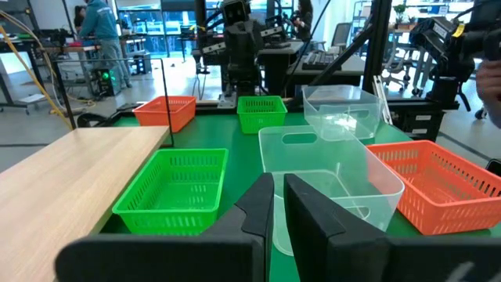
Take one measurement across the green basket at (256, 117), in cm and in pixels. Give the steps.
Actual size ~ 10.1 cm
Edges: (239, 115), (285, 115)
Size in pixels = 285 - 239 = 46 px
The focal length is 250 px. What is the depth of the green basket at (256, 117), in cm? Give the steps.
Depth = focal length * actual size / size in pixels = 250 * 10.1 / 46 = 54.9 cm
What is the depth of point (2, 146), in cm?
258.7
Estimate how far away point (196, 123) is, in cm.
67.2
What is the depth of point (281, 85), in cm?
106.3
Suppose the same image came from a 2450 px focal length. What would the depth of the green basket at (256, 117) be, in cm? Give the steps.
Depth = focal length * actual size / size in pixels = 2450 * 10.1 / 46 = 537.9 cm
